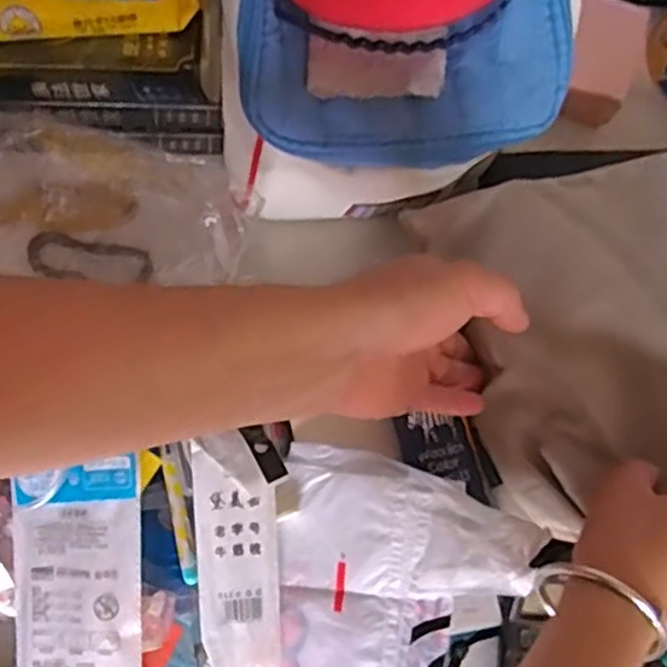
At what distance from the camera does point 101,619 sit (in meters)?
0.401

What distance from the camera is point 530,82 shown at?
466 mm

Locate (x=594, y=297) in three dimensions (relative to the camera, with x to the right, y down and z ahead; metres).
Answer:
(0.142, -0.016, 0.467)

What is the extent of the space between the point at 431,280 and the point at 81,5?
11.26 inches

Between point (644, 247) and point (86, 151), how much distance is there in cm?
34.9

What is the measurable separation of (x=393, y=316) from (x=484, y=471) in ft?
0.534

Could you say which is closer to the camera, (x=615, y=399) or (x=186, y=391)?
(x=186, y=391)

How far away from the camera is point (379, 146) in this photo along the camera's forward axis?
466mm

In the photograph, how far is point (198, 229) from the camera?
508 millimetres

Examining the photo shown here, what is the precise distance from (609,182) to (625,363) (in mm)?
115

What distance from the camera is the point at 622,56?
0.571 metres

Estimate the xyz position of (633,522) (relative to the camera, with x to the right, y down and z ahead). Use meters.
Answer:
(0.143, 0.094, 0.390)

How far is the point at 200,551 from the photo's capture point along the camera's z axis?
437 mm

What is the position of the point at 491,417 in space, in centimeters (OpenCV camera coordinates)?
(9.0, 5.1, 46.8)

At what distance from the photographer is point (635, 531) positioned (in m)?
0.388

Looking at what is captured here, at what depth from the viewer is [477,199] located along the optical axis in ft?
1.639

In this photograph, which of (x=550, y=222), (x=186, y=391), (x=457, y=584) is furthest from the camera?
(x=550, y=222)

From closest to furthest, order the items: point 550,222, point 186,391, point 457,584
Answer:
point 186,391 → point 457,584 → point 550,222

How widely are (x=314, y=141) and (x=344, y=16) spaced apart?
0.063 meters

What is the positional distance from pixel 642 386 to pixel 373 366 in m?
0.182

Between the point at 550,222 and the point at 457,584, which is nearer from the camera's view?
the point at 457,584

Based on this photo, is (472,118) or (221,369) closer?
(221,369)

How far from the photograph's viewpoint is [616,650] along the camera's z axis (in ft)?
1.106
